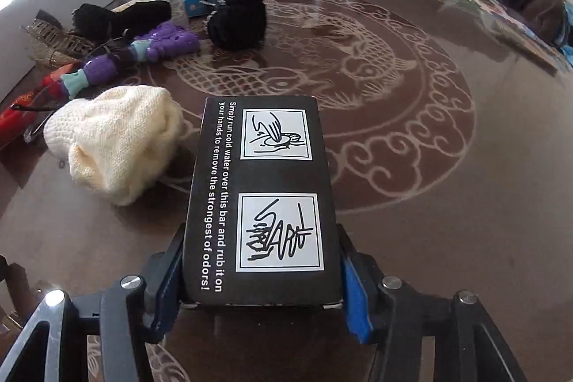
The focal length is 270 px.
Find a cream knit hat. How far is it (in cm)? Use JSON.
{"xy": [118, 143], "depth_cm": 11.6}
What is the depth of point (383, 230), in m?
0.128
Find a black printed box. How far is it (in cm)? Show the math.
Position in the image: (261, 196)
Opposite edges: (189, 201), (332, 201)
Span in the image = 332 - 189 = 143 px
Actual span: about 5.5 cm
Depth = focal length * actual span / span in the image = 270 * 5.5 / 143 = 10.4 cm
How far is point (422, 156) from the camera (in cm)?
15.4
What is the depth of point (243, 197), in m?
0.102
